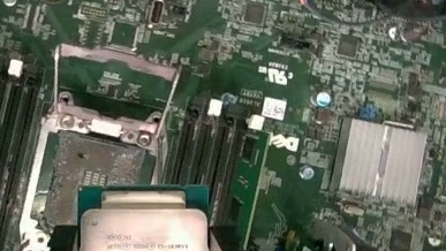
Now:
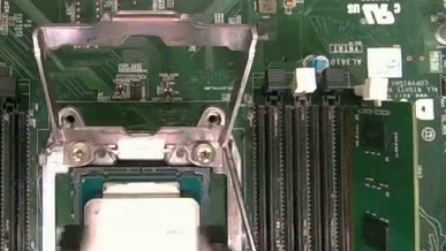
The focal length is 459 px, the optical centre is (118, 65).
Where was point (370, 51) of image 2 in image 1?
[267, 99]
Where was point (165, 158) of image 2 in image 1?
[120, 137]
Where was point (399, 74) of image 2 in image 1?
[281, 117]
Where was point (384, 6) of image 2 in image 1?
[282, 72]
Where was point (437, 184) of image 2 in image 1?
[288, 193]
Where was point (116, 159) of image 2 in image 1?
[89, 131]
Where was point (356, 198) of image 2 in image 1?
[232, 188]
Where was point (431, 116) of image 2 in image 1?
[295, 149]
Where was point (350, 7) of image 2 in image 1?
[261, 68]
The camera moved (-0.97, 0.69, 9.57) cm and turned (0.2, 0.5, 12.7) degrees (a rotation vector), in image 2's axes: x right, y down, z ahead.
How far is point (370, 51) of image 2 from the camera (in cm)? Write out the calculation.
Match in image 1: (267, 99)
Lens distortion: small
Without the rotation = (267, 99) rotated by (-0.2, -0.5, -12.7) degrees = (267, 67)
Parallax in x = 267 - 370 = -103 px
Pixels from centre = 267 - 118 = 149 px
Depth = (focal length * move right - pixels from centre * move ahead) / parallax = (459 * (-0.97) - 149 * 9.57) / (-103) = (-445.23 - 1425.93) / (-103) = -1871.16 / (-103) = 18.2 cm
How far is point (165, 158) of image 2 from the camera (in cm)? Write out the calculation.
Match in image 1: (120, 137)
Lens distortion: small
Without the rotation = (120, 137) rotated by (-0.2, -0.5, -12.7) degrees = (132, 137)
Parallax in x = 132 - 165 = -33 px
Pixels from centre = 132 - 118 = 14 px
Depth = (focal length * move right - pixels from centre * move ahead) / parallax = (459 * (-0.97) - 14 * 9.57) / (-33) = (-445.23 - 133.98) / (-33) = -579.21 / (-33) = 17.6 cm
